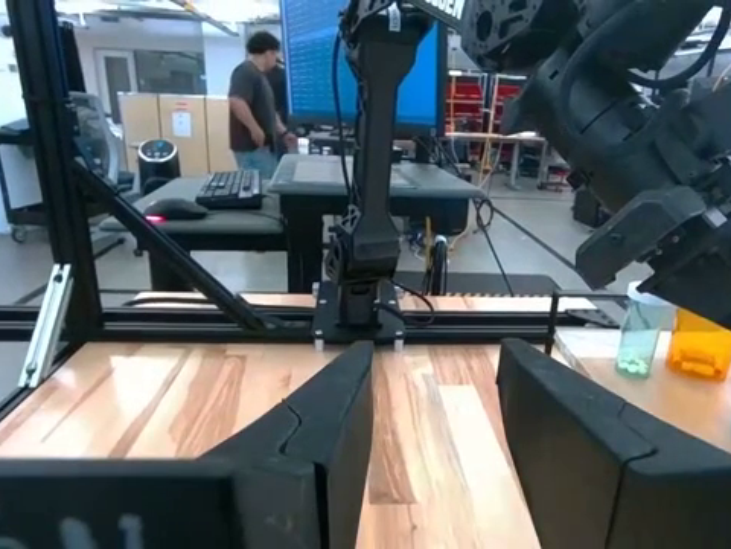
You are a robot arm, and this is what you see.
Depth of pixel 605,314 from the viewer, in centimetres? 73.8 centimetres
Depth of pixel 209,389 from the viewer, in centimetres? 57.0 centimetres
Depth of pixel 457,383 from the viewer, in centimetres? 59.4 centimetres
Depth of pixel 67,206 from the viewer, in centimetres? 60.7 centimetres
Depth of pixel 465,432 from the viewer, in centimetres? 50.4 centimetres
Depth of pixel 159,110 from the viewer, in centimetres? 479.1 centimetres
